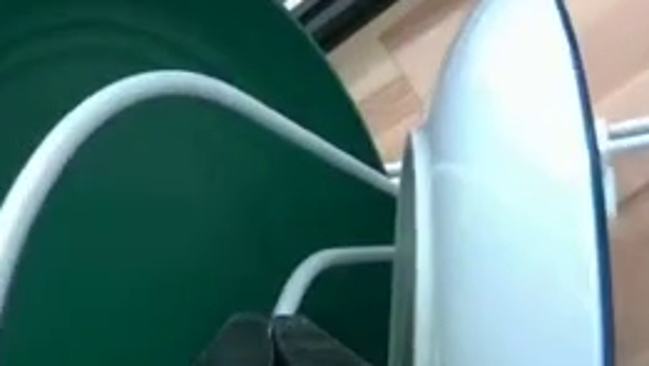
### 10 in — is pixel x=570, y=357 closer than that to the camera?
Yes.

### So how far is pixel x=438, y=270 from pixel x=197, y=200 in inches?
3.2 in.

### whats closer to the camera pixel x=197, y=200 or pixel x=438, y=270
Pixel x=438, y=270.

